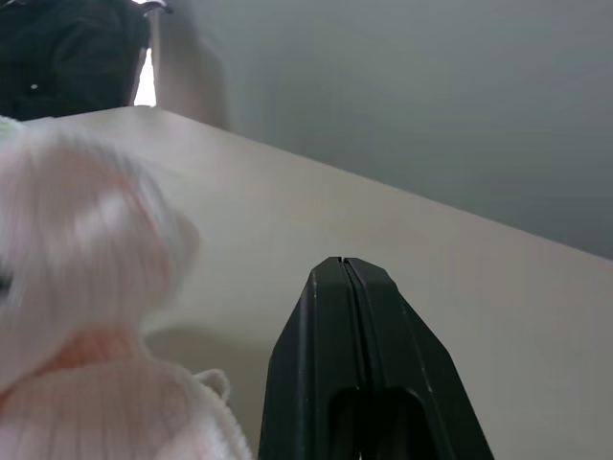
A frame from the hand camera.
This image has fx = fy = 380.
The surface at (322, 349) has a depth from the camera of 6.1 cm.
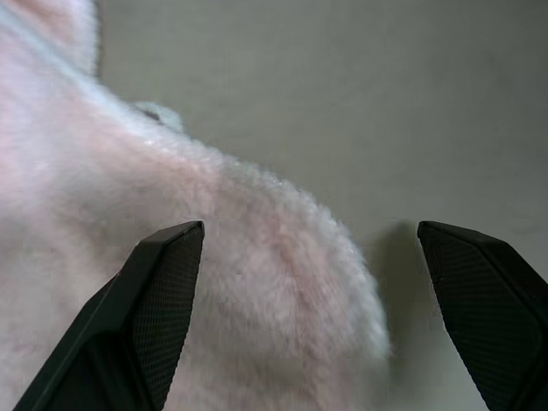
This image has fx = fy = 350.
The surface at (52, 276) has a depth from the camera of 11.0 cm.
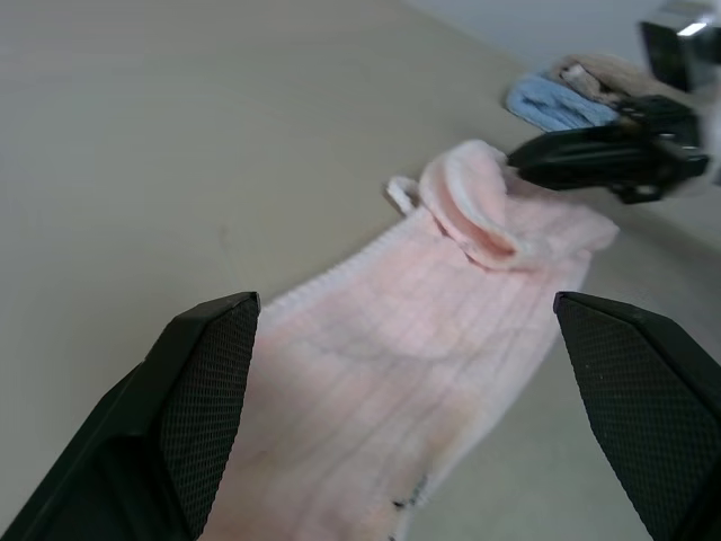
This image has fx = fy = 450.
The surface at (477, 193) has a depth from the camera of 28.9 cm.
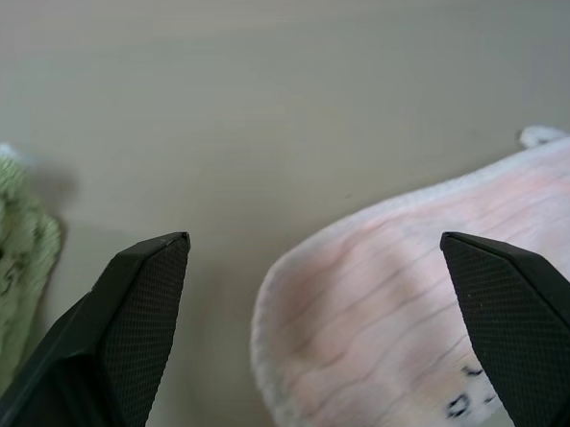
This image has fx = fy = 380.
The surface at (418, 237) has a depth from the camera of 18.9 cm.
